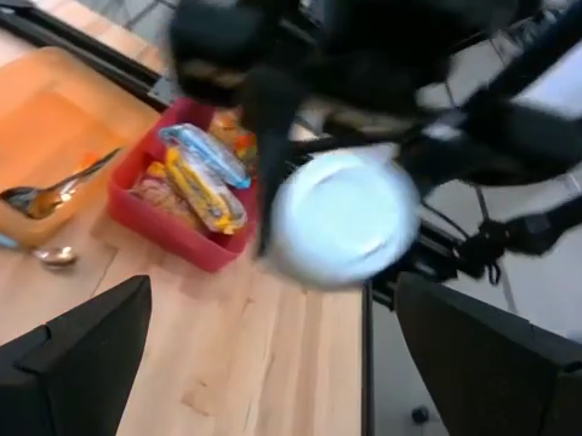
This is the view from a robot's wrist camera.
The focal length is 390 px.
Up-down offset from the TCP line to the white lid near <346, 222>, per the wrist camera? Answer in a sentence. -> Aligning the fingers with the white lid near <346, 222>, as seen in the wrist camera, takes a vertical move of 0.010 m up.
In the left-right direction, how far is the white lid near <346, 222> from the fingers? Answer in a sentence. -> Seen from the wrist camera, the white lid near <346, 222> is offset from the fingertips by 0.025 m right.
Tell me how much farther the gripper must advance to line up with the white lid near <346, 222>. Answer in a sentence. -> The forward offset of the white lid near <346, 222> from the gripper's fingertips along the approach axis is 0.028 m.
